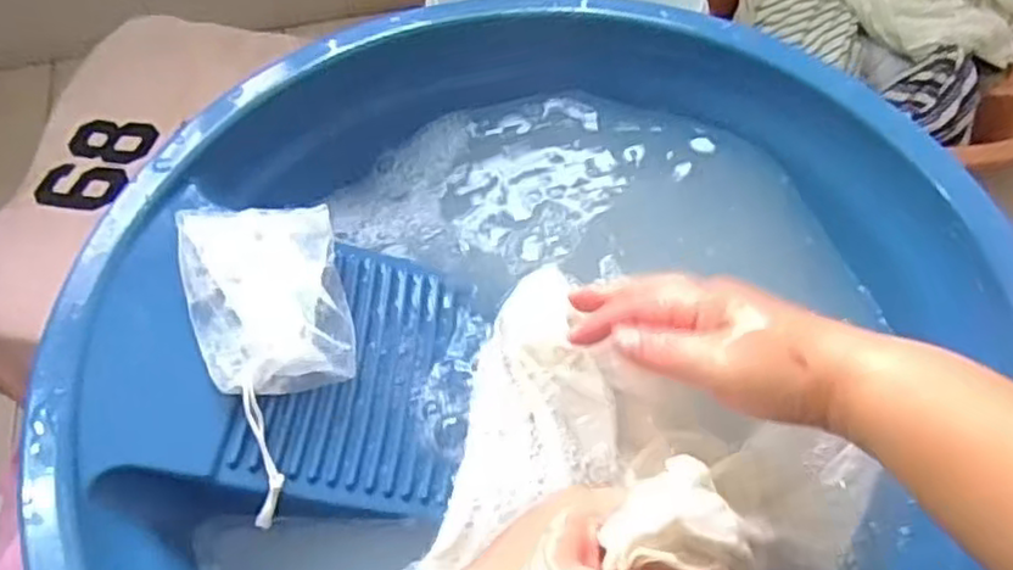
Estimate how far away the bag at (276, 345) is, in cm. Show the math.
Edge pixels: (198, 208), (267, 529)
Actual size ~ 17.2 cm
Size in the image = sqrt((267 - 198)**2 + (529 - 208)**2) = 328 px
Focal length ~ 820 px
Distance = focal length * actual size / size in the image = 820 * 17.2 / 328 = 43.0 cm
